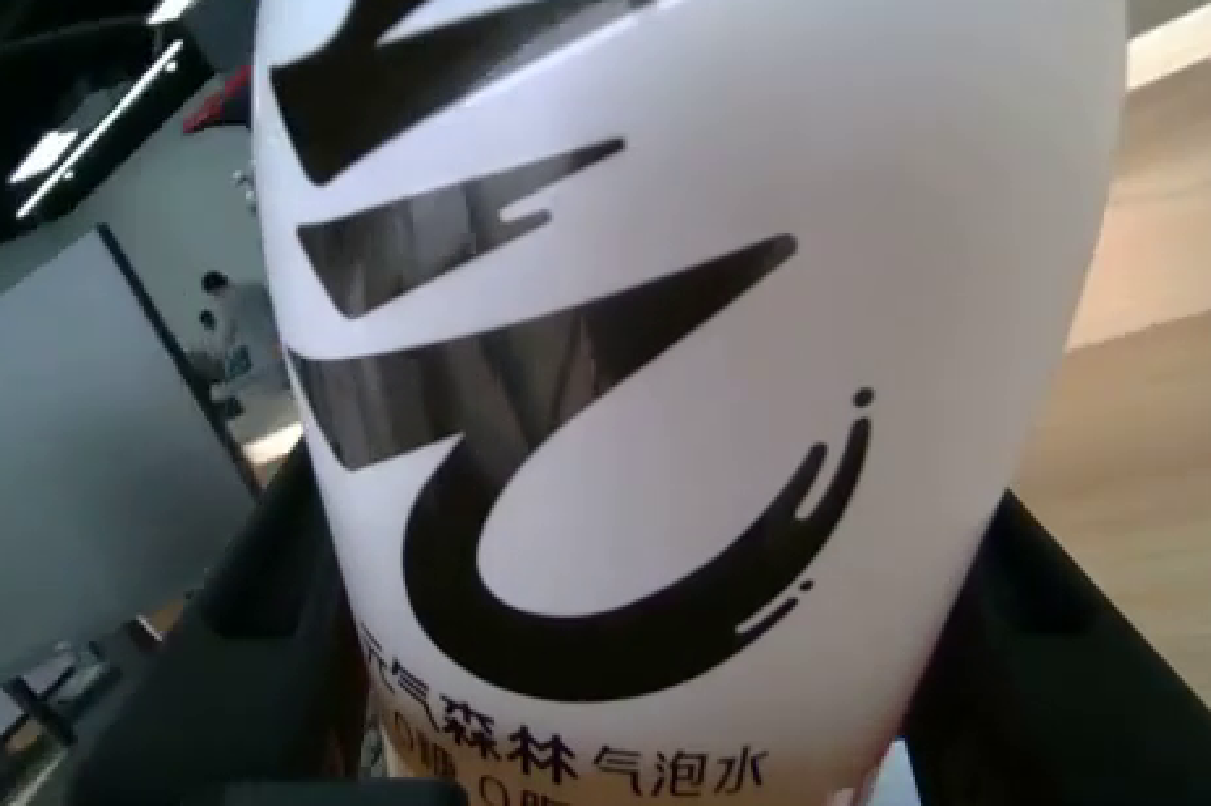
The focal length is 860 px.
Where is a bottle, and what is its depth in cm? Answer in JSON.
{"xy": [668, 388], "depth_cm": 6.0}
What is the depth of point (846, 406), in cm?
6.1
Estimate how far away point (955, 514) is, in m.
0.07
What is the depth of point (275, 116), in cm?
6.4
